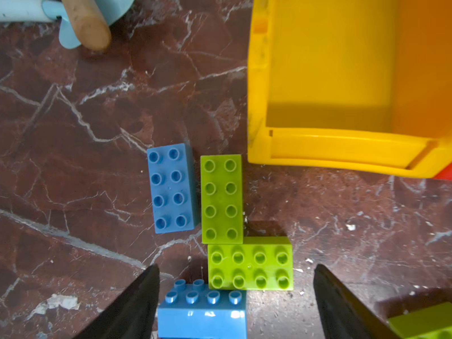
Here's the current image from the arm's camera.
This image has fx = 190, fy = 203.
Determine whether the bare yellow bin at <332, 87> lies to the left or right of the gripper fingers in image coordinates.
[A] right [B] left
[A]
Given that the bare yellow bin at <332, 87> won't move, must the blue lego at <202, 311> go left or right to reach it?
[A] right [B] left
[A]
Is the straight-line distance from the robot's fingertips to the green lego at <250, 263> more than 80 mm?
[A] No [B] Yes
[A]
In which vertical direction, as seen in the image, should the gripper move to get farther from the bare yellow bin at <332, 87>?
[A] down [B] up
[A]
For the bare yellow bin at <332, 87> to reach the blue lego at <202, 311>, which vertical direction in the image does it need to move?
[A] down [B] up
[A]
